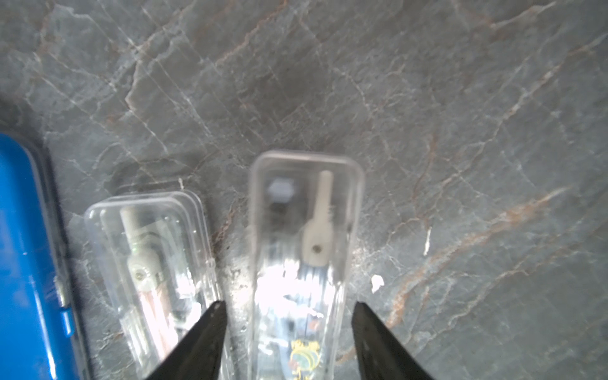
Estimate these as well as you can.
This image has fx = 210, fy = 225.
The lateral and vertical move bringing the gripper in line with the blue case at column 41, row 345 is 4.8 inches to the left and 0.8 inches down.
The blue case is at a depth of 4.0 inches.
